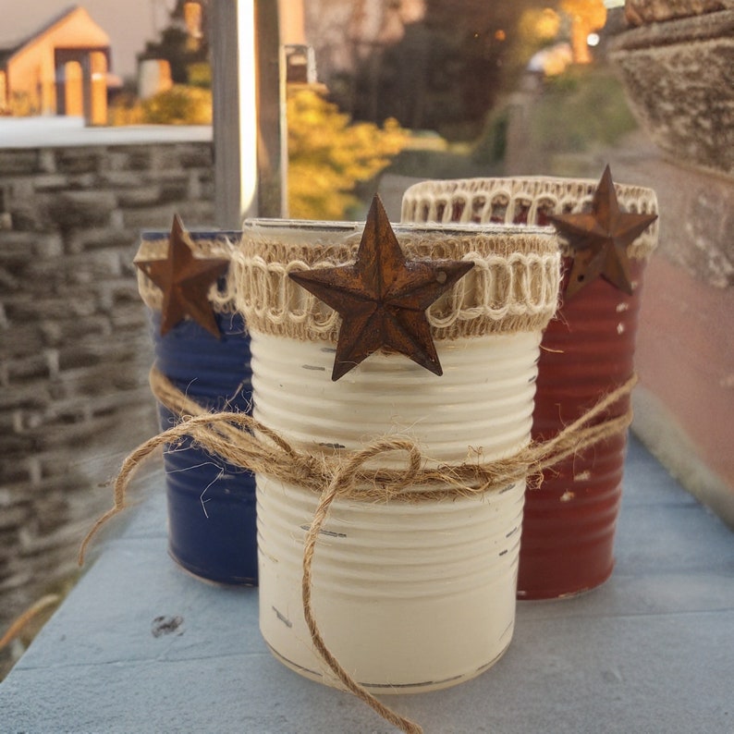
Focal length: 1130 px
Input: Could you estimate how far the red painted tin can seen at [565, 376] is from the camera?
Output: 33.1 cm
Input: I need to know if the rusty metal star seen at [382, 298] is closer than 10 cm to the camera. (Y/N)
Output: N
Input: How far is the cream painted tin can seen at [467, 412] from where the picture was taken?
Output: 27.3 cm
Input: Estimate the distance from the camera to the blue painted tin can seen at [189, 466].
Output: 35.2 cm
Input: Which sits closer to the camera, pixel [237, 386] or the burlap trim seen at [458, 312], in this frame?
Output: The burlap trim seen at [458, 312]
